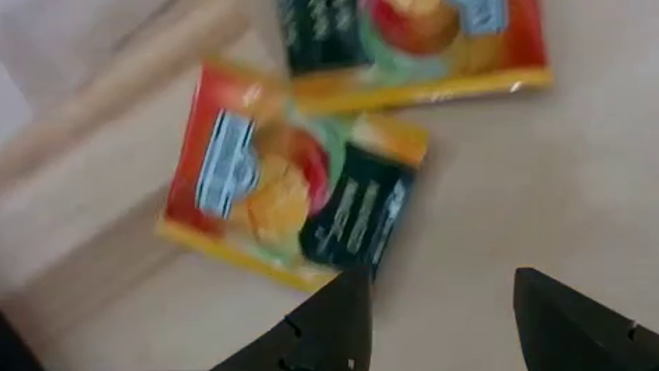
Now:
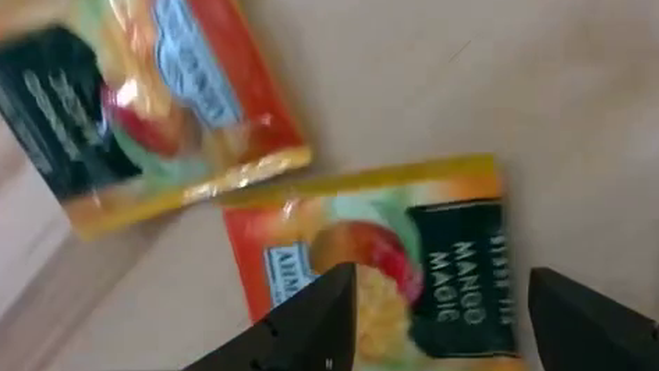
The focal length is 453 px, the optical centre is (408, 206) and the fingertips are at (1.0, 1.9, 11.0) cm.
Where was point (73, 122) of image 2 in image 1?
[333, 1]
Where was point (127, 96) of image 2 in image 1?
out of view
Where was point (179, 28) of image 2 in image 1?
out of view
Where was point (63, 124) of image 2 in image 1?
[325, 1]
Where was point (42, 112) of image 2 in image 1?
out of view
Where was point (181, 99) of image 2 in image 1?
[453, 1]
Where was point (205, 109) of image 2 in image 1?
[473, 14]
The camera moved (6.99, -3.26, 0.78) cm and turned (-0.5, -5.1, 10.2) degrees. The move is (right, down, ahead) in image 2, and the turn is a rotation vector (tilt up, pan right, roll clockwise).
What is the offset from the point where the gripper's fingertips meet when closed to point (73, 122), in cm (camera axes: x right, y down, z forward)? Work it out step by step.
Same point in image 1: (333, 1)
Lens distortion: small
Corrected for the turn = (333, 1) rotated by (0.5, 5.1, -10.2) degrees = (339, 12)
Parallax in x = 339 - 73 = 266 px
Pixels from centre = 339 - 408 = -69 px
Depth = (focal length * move right - pixels from centre * move ahead) / parallax = (453 * 6.99 - (-69) * 0.78) / 266 = (3166.47 - (-53.82)) / 266 = 3220.29 / 266 = 12.1 cm
Right of the camera ≈ -9.1 cm
Down from the camera ≈ -2.3 cm
Offset = (right, down, depth) - fingertips = (-9.1, -2.3, 12.1) - (1.0, 1.9, 11.0) = (-10.1, -4.2, 1.1) cm
Between the fingers? no
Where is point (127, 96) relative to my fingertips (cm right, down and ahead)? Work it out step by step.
Same point in image 1: out of view, so can't triangulate
Estimated depth ≈ 11.8 cm
Right of the camera = (x - centre x) * depth / focal length = (127 - 408) * 11.8 / 453 = -7.3 cm
Down from the camera = (y - centre y) * depth / focal length = (96 - 206) * 11.8 / 453 = -2.9 cm
Offset = (right, down, depth) - fingertips = (-7.3, -2.9, 11.8) - (1.0, 1.9, 11.0) = (-8.3, -4.8, 0.8) cm
Between the fingers? no
